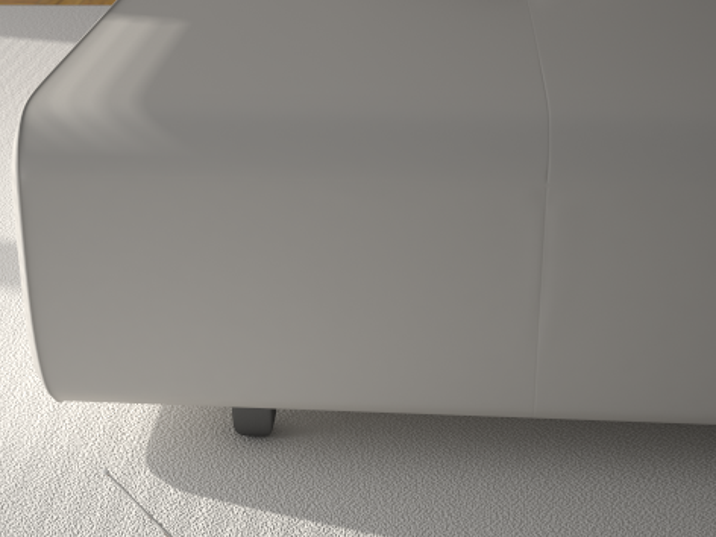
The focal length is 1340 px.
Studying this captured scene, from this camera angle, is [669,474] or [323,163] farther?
[669,474]

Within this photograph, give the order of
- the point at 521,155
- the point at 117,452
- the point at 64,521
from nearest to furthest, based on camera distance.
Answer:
1. the point at 521,155
2. the point at 64,521
3. the point at 117,452

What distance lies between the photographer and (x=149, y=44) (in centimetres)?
196

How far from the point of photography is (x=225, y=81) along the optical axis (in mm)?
1791

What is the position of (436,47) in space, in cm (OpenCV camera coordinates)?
(11, -32, 192)

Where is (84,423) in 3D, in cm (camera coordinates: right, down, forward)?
(-41, 23, 198)

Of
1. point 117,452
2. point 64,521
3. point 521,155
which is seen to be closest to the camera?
point 521,155

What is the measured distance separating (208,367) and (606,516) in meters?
0.56

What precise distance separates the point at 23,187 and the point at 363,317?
0.47m

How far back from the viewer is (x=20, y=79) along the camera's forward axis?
3555mm

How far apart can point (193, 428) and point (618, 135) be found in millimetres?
759

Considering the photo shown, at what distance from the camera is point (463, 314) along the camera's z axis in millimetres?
1741

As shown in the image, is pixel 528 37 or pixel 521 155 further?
pixel 528 37

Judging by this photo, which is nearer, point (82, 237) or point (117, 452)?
point (82, 237)

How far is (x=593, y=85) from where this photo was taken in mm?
1757

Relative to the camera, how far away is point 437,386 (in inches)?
70.5

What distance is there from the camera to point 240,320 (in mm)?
1766

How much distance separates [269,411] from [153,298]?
0.27m

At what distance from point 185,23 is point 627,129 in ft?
2.46

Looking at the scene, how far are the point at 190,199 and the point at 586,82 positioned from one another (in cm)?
54

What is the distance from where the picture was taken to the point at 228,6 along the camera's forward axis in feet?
7.06

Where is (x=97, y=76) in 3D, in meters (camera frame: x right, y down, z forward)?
(-0.36, -0.26, 1.82)

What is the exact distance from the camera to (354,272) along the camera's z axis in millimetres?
1726
